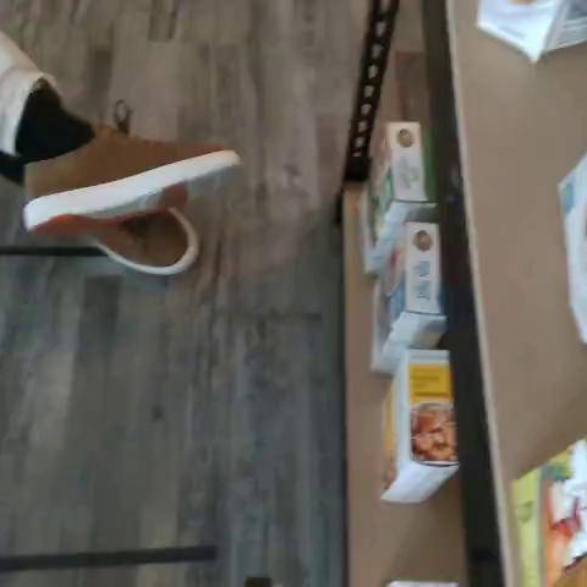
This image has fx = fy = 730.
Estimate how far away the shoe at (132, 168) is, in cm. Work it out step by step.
Physical size: about 27.2 cm
Edges: (28, 197), (215, 146)
Size in the image = sqrt((215 - 28)^2 + (197 - 146)^2) = 194 px
Distance from the camera = focal length * physical size / size in the image = 730 * 27.2 / 194 = 102.4 cm
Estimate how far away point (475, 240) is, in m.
0.385
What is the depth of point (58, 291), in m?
1.154
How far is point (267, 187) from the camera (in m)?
1.267
